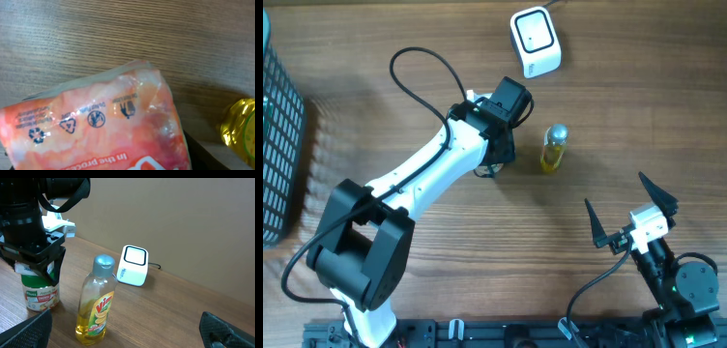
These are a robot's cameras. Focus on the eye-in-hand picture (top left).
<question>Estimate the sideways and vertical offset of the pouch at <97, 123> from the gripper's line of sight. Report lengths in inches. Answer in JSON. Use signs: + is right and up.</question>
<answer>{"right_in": -0.3, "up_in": 1.4}</answer>
